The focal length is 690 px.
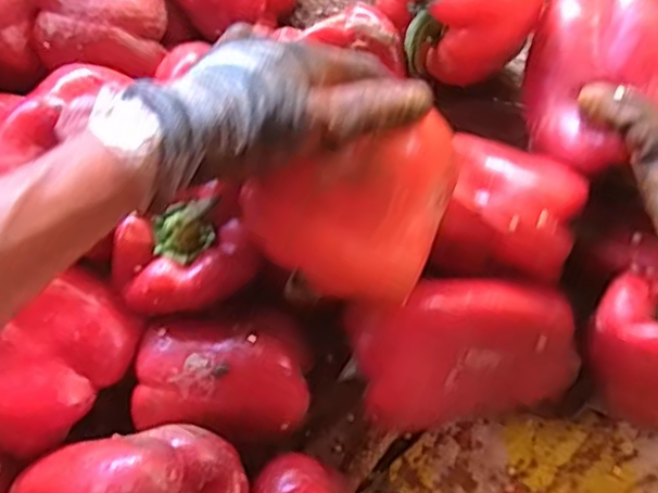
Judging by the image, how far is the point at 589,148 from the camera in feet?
1.284

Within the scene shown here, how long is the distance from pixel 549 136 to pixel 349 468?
0.230 metres

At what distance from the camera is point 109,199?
0.887 ft

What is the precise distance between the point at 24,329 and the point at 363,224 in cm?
18.8

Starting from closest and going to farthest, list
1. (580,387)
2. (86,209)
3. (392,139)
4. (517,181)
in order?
(86,209) → (392,139) → (517,181) → (580,387)

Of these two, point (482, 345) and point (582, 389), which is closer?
point (482, 345)

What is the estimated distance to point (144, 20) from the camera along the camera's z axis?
0.443m

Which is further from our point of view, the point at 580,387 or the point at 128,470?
the point at 580,387

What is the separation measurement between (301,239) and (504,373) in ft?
0.466

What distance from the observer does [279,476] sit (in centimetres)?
37.9

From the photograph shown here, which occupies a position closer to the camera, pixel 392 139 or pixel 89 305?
pixel 392 139

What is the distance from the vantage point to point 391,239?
328 mm

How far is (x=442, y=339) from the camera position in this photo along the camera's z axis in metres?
0.373

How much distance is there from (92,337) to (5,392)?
0.048 m

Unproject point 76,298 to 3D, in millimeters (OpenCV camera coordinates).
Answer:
(-136, 26, 386)

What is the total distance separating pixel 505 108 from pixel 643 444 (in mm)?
228

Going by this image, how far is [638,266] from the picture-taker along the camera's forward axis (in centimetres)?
39.2

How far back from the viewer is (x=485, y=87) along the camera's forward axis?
471 millimetres

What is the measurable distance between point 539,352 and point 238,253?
0.171 m

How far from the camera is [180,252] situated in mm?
381

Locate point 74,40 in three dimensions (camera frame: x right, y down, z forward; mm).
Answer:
(-165, -134, 439)

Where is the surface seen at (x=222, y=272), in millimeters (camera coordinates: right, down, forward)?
(-58, 12, 383)

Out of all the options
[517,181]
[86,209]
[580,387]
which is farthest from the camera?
[580,387]
